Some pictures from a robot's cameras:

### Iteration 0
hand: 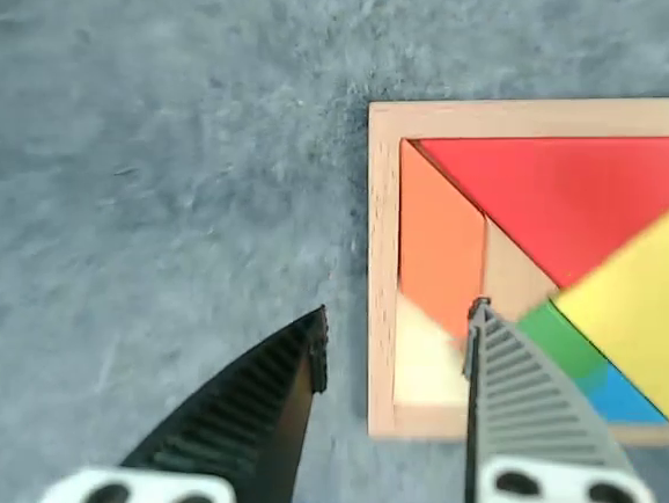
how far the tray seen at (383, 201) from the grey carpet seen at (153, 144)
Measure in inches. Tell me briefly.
Looks like 2.9 inches.
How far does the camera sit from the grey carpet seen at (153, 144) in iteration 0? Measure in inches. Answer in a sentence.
I'd estimate 6.4 inches.
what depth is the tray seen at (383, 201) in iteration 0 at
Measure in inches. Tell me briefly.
Depth: 6.3 inches.

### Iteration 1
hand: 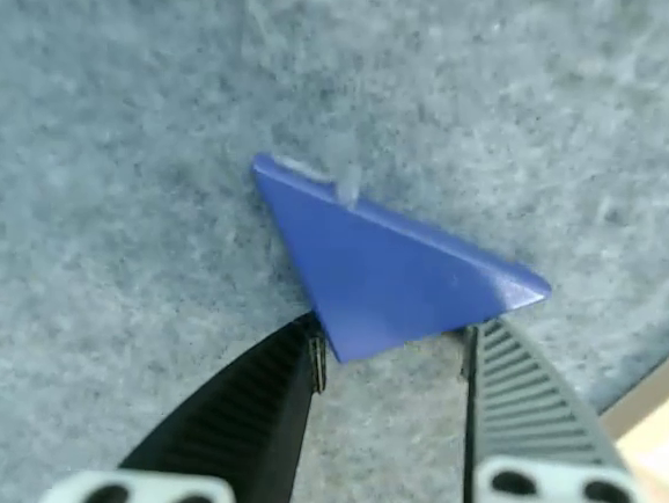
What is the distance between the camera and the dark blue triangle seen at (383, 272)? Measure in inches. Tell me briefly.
4.3 inches from the camera.
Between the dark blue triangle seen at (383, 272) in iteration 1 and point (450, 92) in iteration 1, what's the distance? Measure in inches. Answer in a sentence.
It's about 1.5 inches.
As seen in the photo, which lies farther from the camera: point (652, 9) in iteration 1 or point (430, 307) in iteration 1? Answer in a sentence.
Point (430, 307) in iteration 1 is more distant.
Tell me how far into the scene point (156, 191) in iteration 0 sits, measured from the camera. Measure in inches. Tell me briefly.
Approximately 6.7 inches.
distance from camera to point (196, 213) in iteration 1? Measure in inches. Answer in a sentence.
The camera is 4.3 inches from point (196, 213) in iteration 1.
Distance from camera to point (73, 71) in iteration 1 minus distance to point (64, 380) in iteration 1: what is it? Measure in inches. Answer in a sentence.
I'd say -1.4 inches.
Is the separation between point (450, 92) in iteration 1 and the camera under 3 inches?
no
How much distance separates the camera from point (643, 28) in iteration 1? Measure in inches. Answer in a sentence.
I'd estimate 3.4 inches.
